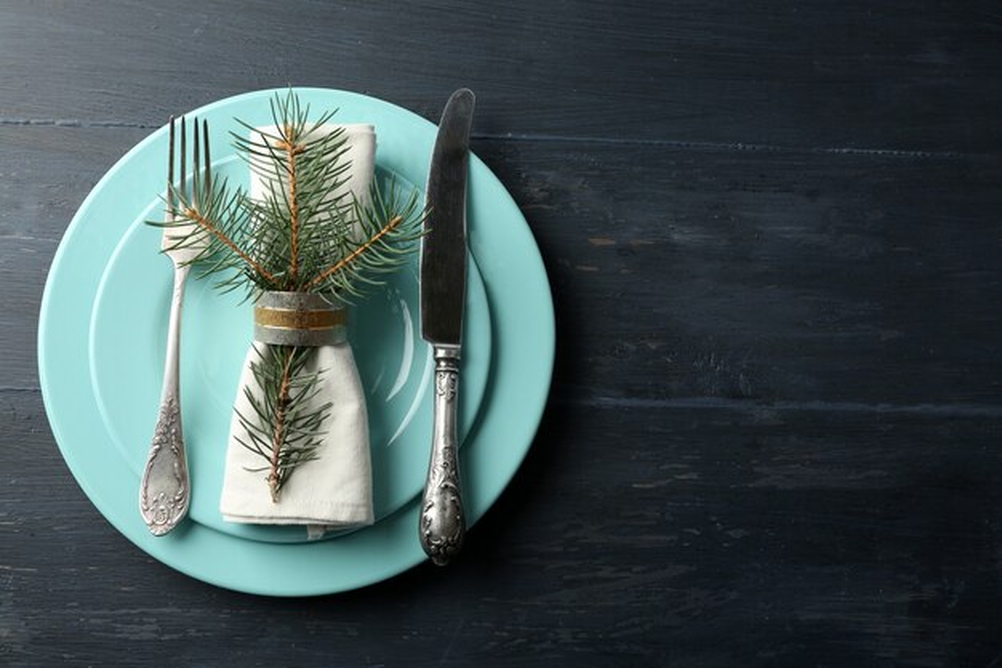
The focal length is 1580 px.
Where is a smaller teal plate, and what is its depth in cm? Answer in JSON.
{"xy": [224, 359], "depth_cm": 83.4}
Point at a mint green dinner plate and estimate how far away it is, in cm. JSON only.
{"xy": [384, 343], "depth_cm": 84.0}
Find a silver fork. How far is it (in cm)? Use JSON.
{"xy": [168, 422], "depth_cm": 81.8}
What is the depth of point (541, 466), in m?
0.88
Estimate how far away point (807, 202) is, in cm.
89.8
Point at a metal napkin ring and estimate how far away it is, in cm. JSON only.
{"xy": [298, 319], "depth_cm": 78.7}
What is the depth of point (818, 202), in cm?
89.8
